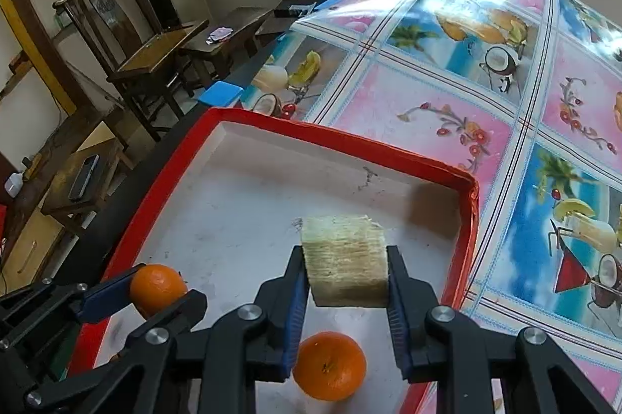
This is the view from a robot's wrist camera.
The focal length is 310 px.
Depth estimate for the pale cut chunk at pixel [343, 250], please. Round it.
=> 9 cm
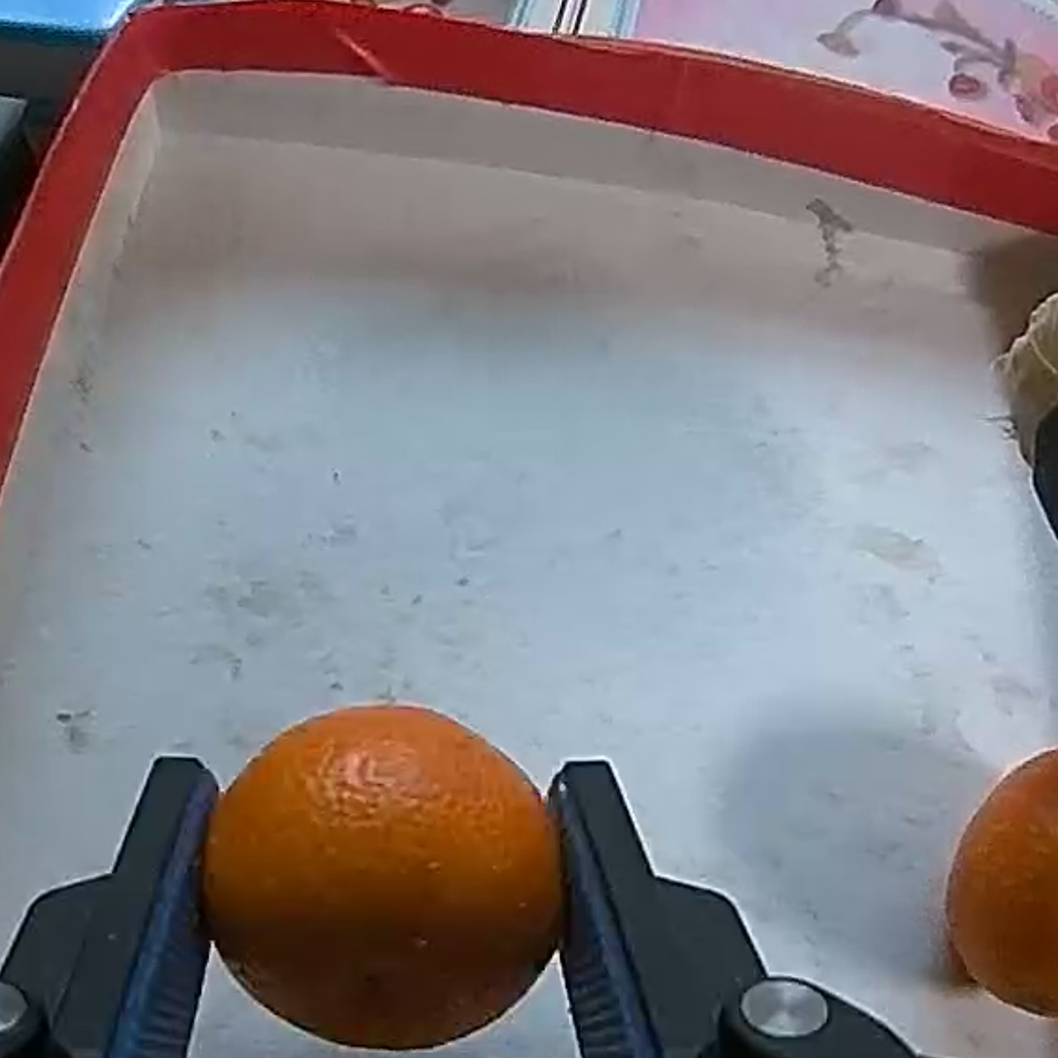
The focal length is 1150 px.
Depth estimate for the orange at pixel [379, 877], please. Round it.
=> 9 cm
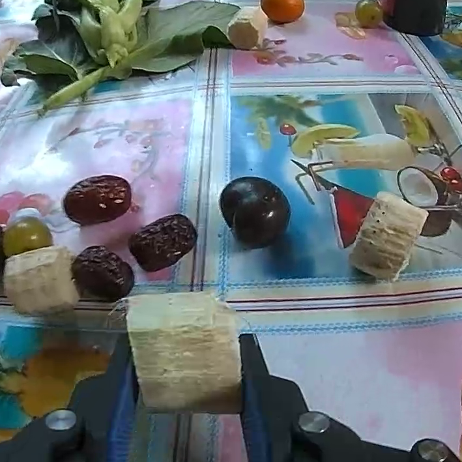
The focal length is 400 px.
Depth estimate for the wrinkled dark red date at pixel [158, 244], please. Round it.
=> 14 cm
